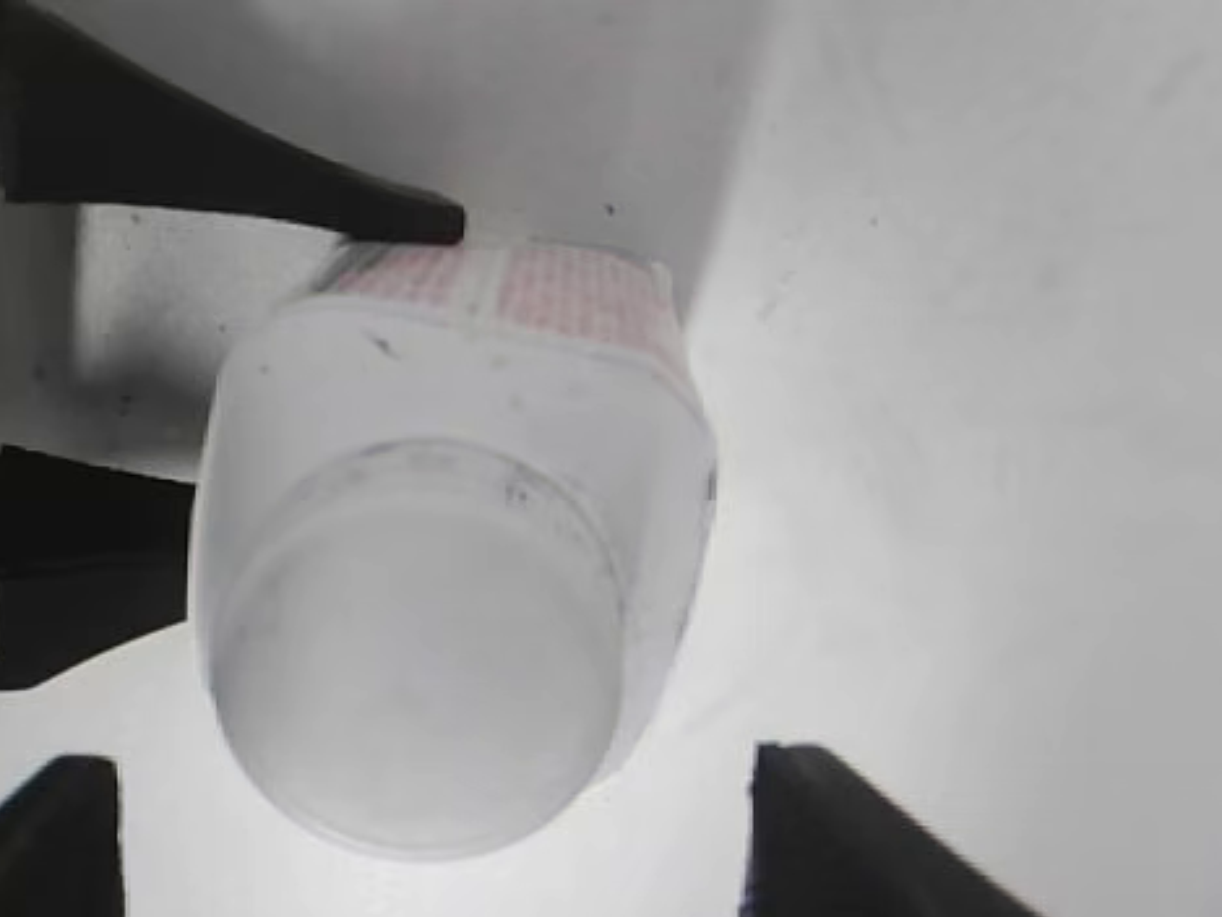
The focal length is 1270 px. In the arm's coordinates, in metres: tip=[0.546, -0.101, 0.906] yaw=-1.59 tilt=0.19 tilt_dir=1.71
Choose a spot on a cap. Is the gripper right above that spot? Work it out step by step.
Cap: pixel (410, 649)
Spot straight below the gripper: (440, 834)
Offset right in the image ~ -0.002 m
Offset up in the image ~ 0.019 m
Image right, in the arm's axes = (cos(yaw), sin(yaw)) = (cos(-1.59), sin(-1.59)) = (-0.019, -1.000)
Image up, in the arm's axes = (-sin(yaw), cos(yaw)) = (1.000, -0.019)
Move = offset right * image right + offset up * image up = -0.002 * (-0.019, -1.000) + 0.019 * (1.000, -0.019) = (0.019, 0.002) m
Goal = tip + move = (0.546, -0.101) + (0.019, 0.002) = (0.565, -0.099) m
Length of the move = sqrt(0.019**2 + 0.002**2) = 0.019 m
Lined up (within 0.02 m)? 0.019 < 0.02, so yes
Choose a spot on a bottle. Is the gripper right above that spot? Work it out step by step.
Bottle: pixel (655, 470)
Spot straight below the gripper: (440, 834)
Offset right in the image ~ 0.018 m
Offset up in the image ~ 0.027 m
Image right, in the arm's axes = (cos(yaw), sin(yaw)) = (cos(-1.59), sin(-1.59)) = (-0.019, -1.000)
Image up, in the arm's axes = (-sin(yaw), cos(yaw)) = (1.000, -0.019)
Move = offset right * image right + offset up * image up = 0.018 * (-0.019, -1.000) + 0.027 * (1.000, -0.019) = (0.027, -0.019) m
Goal = tip + move = (0.546, -0.101) + (0.027, -0.019) = (0.573, -0.120) m
Length of the move = sqrt(0.027**2 + (-0.019)**2) = 0.033 m
Lined up (within 0.02 m)? 0.033 >= 0.02, so no
